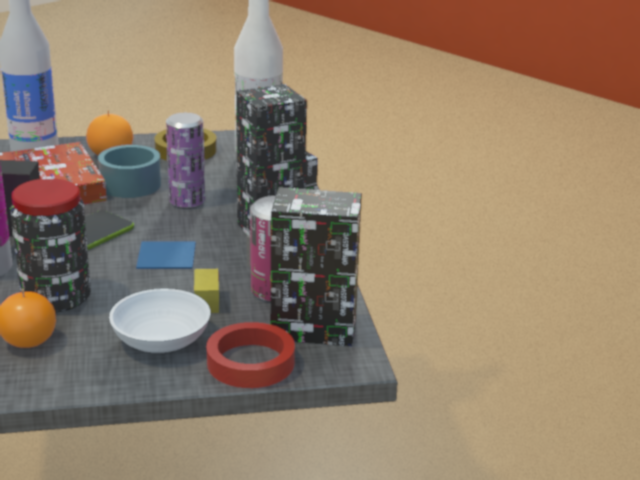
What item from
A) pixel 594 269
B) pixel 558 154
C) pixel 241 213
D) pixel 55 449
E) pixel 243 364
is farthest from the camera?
pixel 558 154

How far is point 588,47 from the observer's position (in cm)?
388.0

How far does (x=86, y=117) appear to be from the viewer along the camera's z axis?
3.62m

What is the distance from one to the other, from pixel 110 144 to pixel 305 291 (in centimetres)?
60.4

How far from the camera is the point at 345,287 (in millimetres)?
1255

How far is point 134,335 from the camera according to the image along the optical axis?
1.29 m

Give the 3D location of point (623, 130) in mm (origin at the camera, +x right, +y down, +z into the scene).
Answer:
(1008, -364, 3628)

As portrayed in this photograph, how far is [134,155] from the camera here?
170.0 cm

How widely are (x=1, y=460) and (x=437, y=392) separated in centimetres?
87.5

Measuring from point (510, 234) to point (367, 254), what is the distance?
410mm

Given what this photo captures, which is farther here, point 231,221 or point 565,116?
point 565,116

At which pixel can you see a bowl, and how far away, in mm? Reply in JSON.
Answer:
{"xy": [160, 319], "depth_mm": 1323}

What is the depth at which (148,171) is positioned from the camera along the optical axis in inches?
64.42

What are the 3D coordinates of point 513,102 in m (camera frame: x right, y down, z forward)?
(0.681, -0.484, 3.844)

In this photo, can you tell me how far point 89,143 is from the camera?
5.728ft

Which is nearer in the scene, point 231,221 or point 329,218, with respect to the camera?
point 329,218

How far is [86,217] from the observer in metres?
1.56

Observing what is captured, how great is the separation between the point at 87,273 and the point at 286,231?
28.5 centimetres
